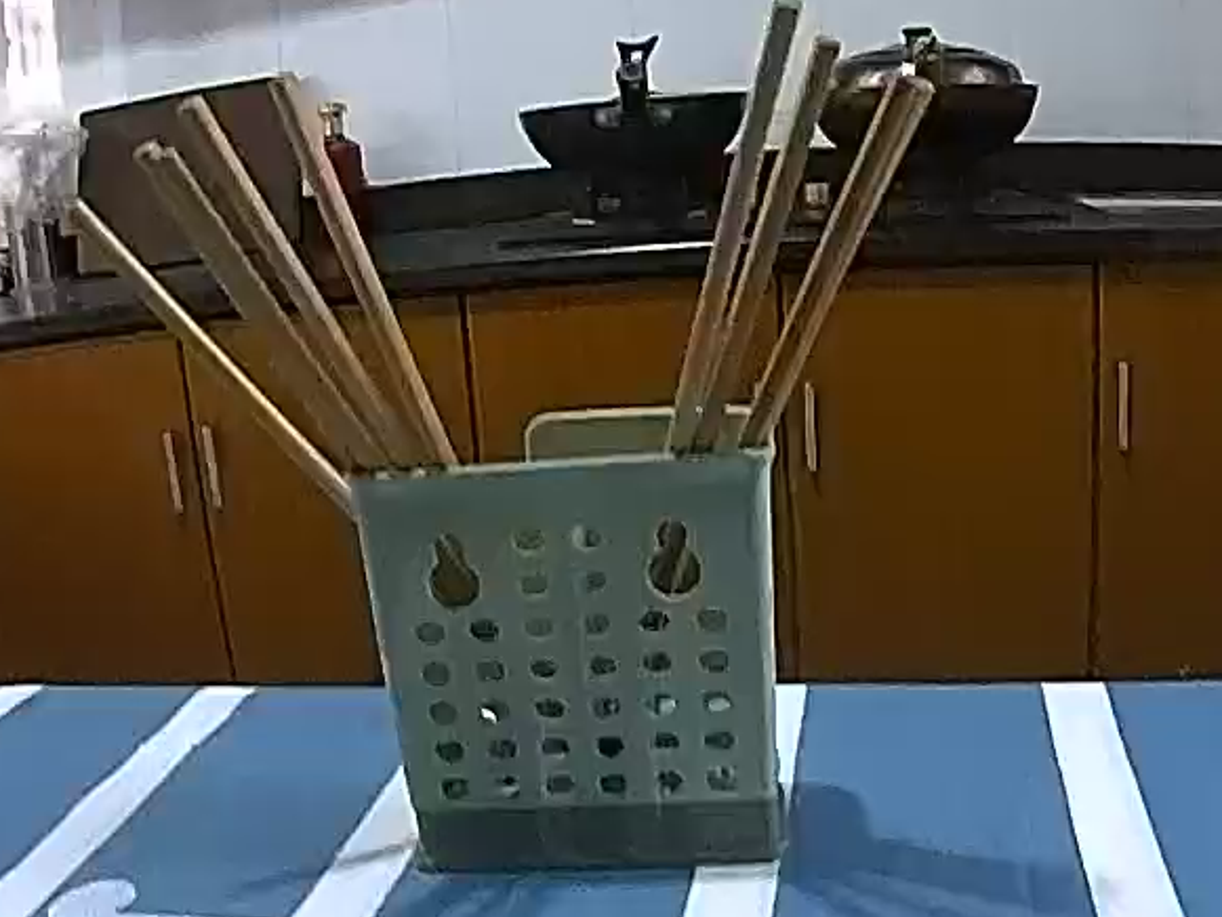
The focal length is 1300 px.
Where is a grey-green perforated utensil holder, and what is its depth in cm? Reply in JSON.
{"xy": [581, 596], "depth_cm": 40.0}
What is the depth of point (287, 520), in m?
1.582
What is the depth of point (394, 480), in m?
0.383
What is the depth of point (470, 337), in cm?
150.6
